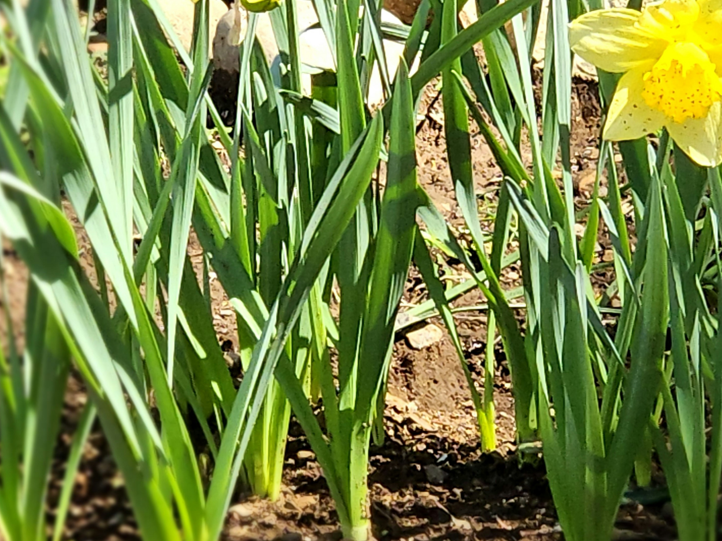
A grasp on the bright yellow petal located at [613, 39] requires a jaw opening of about 2.3 cm.
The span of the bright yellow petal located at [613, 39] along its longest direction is 3.3 cm.
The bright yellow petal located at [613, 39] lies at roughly 50.2 cm from the camera.
